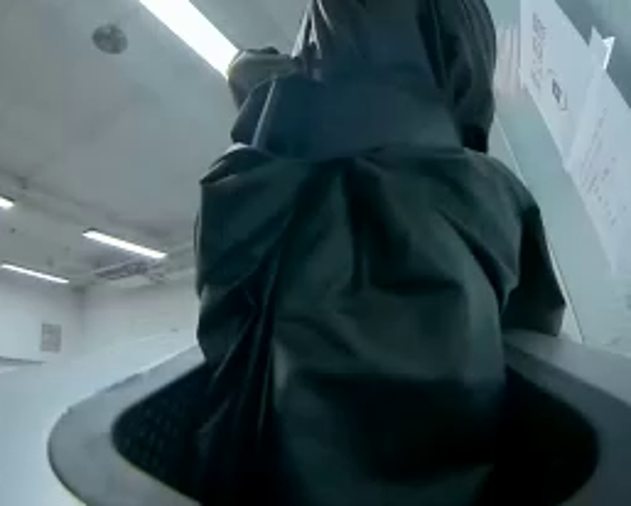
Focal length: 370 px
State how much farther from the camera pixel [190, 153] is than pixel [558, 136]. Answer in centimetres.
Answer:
About 359.4 centimetres
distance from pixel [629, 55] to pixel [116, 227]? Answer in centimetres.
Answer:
About 637.5 centimetres
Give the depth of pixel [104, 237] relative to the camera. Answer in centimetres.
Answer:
About 414.9 centimetres
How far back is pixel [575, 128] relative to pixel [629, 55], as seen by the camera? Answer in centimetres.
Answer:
About 18.5 centimetres
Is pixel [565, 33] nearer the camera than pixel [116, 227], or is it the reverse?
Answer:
Pixel [565, 33]
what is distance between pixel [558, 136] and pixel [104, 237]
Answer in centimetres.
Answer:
About 460.9 centimetres
